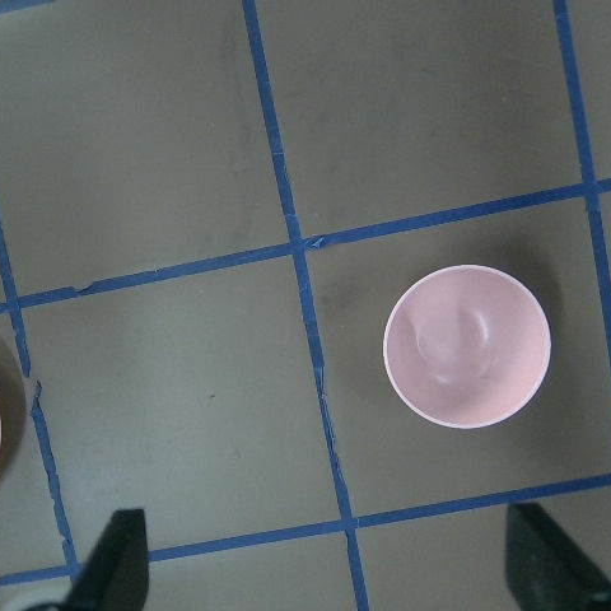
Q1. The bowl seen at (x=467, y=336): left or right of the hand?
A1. right

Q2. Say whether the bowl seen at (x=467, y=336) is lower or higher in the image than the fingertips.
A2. higher

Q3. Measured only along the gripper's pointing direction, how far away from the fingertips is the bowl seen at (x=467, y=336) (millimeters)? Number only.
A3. 308

